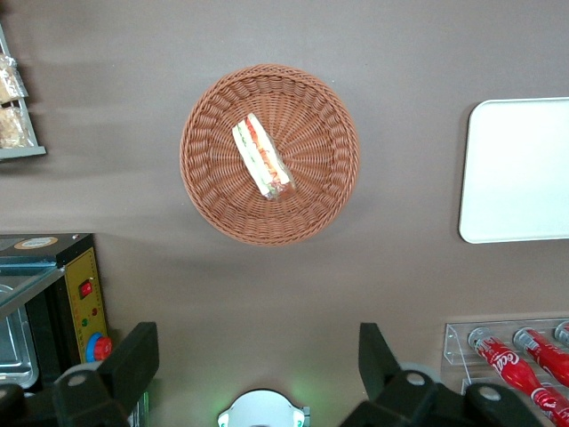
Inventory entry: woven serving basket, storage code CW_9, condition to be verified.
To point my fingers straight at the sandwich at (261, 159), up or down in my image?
up

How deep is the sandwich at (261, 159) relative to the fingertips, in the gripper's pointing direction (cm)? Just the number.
37.2

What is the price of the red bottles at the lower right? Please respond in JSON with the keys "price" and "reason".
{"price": null, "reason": "The price cannot be determined from the photograph."}

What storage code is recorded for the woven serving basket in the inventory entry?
The recorded storage code is CW_9.

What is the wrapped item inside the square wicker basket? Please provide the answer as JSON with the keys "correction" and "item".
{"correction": "The wicker basket is round, not square.", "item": "a wrapped sandwich"}

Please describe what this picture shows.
The picture shows a grey surface viewed from above, with a wrapped sandwich in a woven basket at the centre, a white tray and red bottles to the right, a black and yellow appliance to the left, and dark gripper fingers at the lower edge.

